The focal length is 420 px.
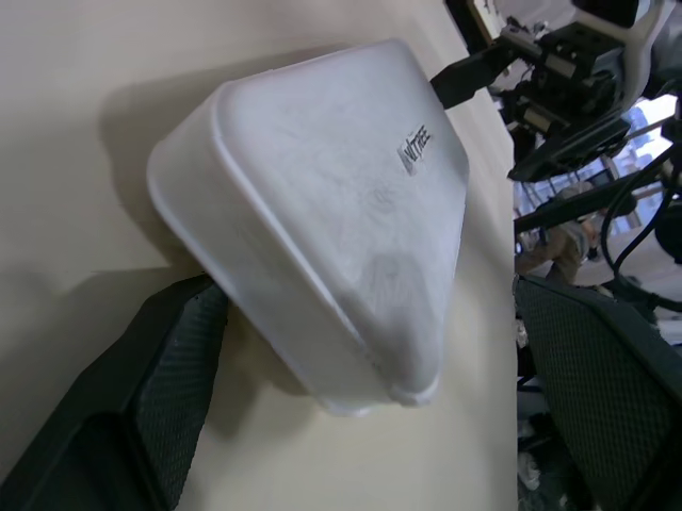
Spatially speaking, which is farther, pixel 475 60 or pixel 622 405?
pixel 475 60

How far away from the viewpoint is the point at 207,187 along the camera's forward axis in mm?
76

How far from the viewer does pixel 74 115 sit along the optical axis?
0.280ft

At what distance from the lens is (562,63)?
0.215 metres

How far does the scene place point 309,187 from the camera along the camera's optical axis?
0.084 metres

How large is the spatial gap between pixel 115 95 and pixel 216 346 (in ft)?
0.203

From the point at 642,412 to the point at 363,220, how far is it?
6.1 centimetres

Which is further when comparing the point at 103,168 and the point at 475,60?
the point at 475,60

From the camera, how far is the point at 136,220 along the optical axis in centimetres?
8.9

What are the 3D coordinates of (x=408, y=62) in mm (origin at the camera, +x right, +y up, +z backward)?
(29, 85, -181)

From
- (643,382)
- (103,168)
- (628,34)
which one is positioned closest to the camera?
(643,382)

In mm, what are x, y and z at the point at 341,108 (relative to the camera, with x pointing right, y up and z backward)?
(0, 40, -114)

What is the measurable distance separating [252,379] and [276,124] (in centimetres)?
5.8

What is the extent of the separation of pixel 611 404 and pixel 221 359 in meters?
0.075

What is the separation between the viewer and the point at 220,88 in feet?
0.257

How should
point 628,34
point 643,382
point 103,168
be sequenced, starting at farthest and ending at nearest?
point 628,34, point 103,168, point 643,382

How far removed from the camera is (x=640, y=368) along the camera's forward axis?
6.1 cm

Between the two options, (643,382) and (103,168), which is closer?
(643,382)

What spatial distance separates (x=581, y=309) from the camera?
7.5cm

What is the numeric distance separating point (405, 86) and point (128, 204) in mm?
121

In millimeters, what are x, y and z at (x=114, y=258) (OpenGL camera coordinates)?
(-45, 0, -83)

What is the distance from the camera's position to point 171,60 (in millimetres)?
111

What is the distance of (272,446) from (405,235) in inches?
2.44
